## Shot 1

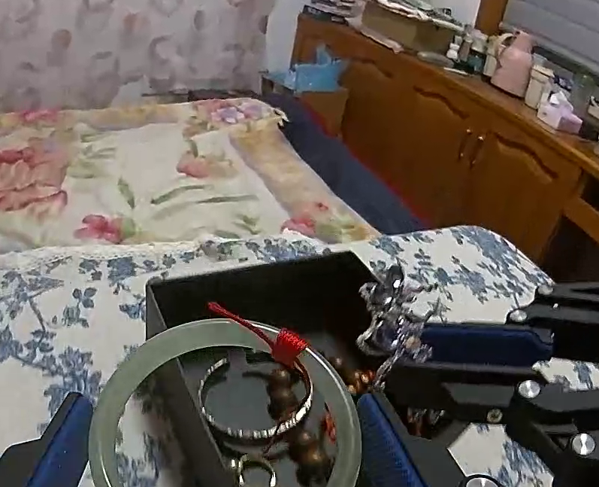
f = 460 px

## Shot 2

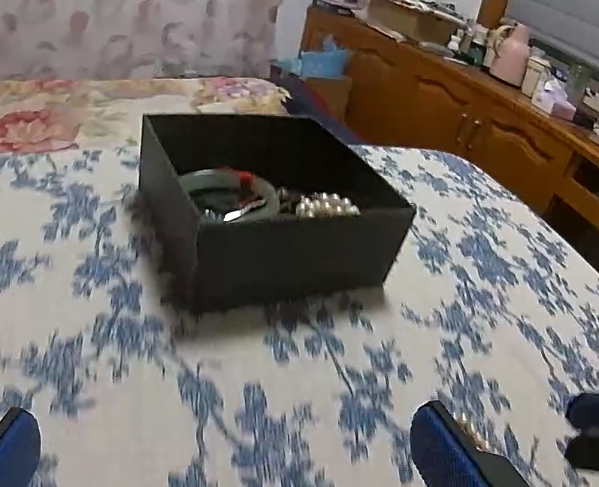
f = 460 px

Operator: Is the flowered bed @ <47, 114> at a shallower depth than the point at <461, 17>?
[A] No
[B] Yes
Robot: [B]
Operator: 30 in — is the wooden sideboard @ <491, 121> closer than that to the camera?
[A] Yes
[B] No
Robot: [B]
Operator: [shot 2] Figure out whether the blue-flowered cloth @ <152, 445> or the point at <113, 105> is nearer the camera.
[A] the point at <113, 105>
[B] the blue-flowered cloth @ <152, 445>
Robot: [B]
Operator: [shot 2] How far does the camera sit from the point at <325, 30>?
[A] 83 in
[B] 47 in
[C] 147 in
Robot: [A]
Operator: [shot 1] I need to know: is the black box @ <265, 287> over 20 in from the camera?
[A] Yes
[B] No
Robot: [B]
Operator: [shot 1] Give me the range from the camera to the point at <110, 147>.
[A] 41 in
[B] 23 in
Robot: [A]
